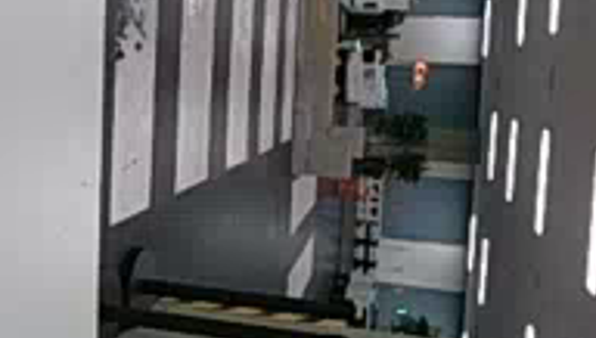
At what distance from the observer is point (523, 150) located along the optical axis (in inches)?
397.80

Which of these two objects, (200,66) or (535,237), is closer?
(200,66)

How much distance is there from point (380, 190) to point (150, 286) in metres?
10.623

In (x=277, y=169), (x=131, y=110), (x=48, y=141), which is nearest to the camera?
(x=48, y=141)

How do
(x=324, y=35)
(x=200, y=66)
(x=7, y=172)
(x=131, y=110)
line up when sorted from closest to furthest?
(x=7, y=172)
(x=131, y=110)
(x=200, y=66)
(x=324, y=35)

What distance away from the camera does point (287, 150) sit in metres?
6.360

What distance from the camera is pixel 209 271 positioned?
3.935 meters

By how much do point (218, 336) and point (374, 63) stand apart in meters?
7.367

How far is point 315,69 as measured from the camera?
703.9cm

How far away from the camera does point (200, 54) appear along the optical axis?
3.371 metres

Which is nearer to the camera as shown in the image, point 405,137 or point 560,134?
point 560,134

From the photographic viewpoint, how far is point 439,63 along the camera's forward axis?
1244.2cm

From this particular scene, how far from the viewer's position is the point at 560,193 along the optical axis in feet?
25.143

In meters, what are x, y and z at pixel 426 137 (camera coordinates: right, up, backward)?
(2.246, 0.585, -12.611)

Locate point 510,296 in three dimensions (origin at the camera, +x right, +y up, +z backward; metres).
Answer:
(2.864, -1.728, -10.044)

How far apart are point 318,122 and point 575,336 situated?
3.119 m

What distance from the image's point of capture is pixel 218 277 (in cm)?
417.3

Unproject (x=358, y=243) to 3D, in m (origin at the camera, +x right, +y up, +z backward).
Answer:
(1.079, -1.386, -13.280)

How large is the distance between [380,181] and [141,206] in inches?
417.43

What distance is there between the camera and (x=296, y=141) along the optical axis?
6715 millimetres

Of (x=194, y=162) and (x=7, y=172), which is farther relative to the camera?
(x=194, y=162)

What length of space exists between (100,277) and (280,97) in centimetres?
356.6

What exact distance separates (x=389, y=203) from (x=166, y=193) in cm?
1036.8
